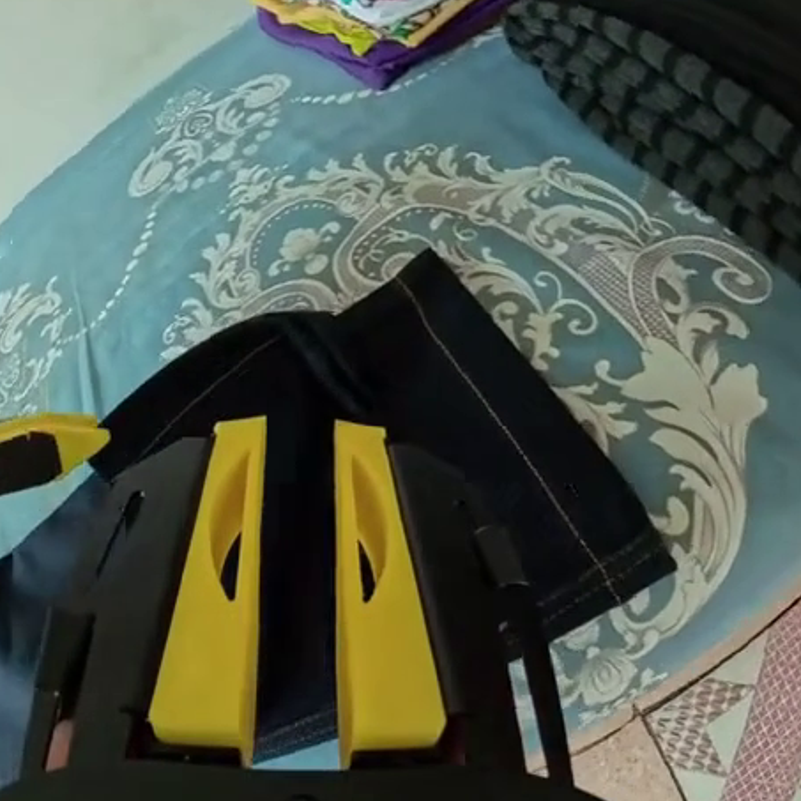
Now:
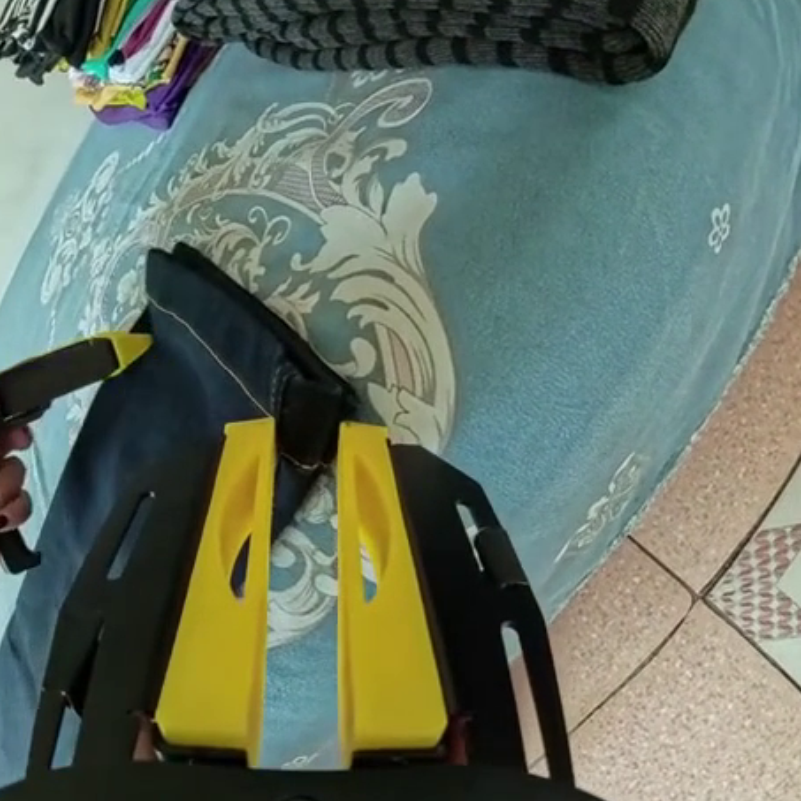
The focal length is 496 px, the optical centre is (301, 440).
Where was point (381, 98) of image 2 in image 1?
[710, 248]
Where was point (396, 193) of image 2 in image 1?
[730, 373]
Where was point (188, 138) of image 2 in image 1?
[419, 120]
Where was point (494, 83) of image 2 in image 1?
out of view
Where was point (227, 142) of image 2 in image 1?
[490, 161]
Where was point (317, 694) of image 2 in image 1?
hidden
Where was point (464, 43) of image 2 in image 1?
out of view
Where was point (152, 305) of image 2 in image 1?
[387, 307]
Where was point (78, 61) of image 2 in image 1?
out of view
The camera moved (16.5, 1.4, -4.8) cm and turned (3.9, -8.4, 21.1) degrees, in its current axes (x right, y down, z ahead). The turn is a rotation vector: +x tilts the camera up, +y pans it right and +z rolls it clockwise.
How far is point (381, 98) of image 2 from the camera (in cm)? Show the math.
Match in image 1: (710, 248)
Lens distortion: too large to triangulate
Depth ≈ 23.7 cm
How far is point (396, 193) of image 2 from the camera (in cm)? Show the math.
Match in image 1: (730, 373)
Lens distortion: too large to triangulate
Depth ≈ 20.7 cm
